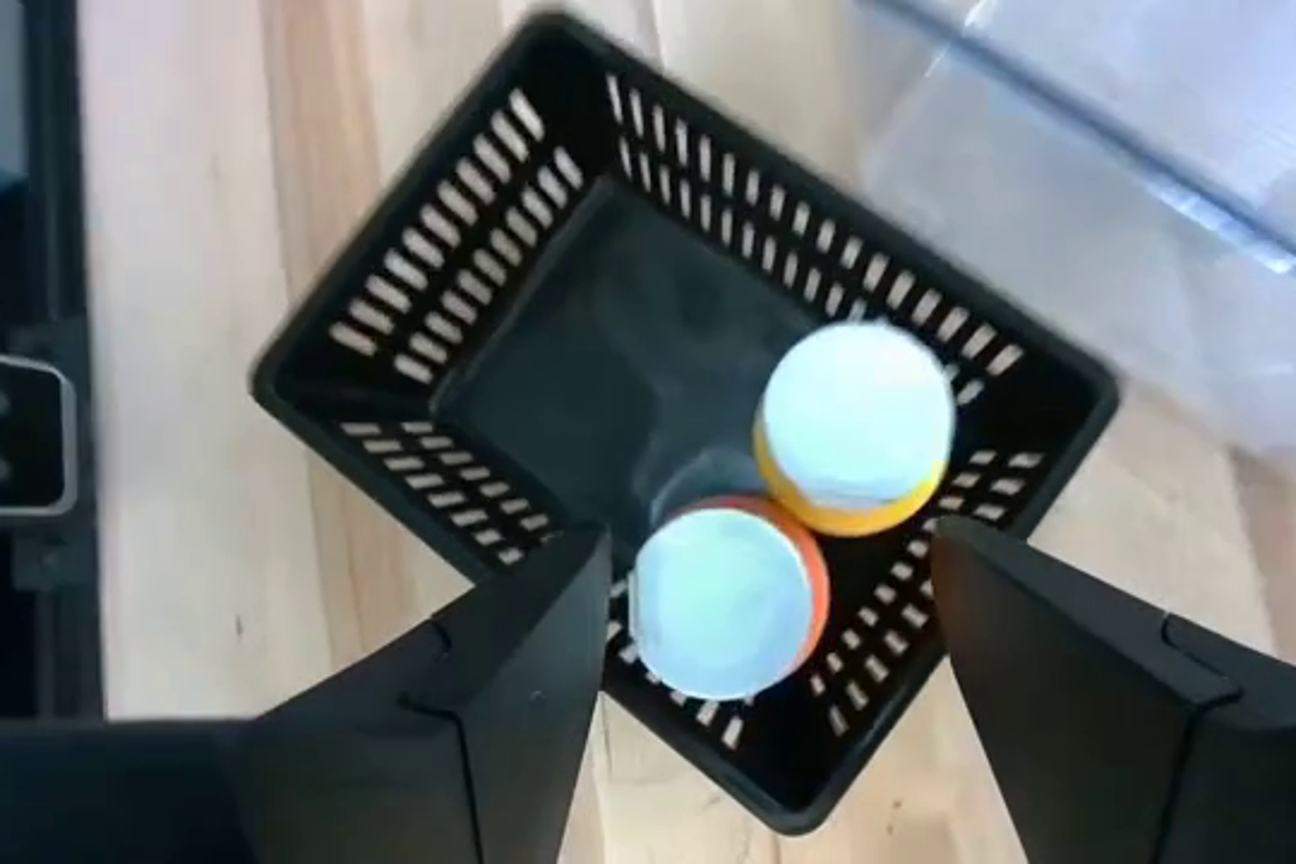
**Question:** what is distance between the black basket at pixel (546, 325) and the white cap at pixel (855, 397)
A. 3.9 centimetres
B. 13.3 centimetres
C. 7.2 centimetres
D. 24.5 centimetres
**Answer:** B

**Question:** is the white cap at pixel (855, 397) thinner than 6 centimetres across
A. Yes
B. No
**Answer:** A

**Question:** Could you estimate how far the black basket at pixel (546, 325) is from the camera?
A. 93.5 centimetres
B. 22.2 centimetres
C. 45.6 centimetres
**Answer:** B

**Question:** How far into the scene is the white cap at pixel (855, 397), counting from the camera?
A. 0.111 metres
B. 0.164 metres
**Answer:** A

